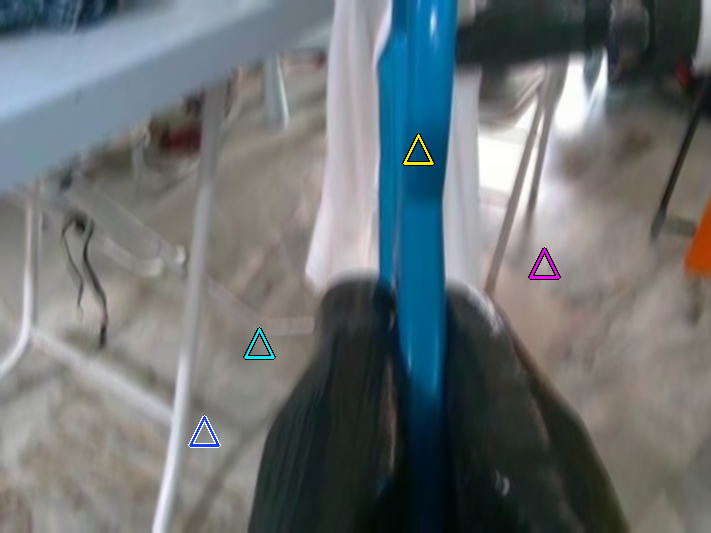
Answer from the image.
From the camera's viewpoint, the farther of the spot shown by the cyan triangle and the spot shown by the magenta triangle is the spot shown by the magenta triangle.
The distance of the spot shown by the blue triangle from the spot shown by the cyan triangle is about 0.223 m.
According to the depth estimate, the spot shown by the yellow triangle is 0.075 m from the camera.
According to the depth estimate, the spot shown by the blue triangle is 0.995 m from the camera.
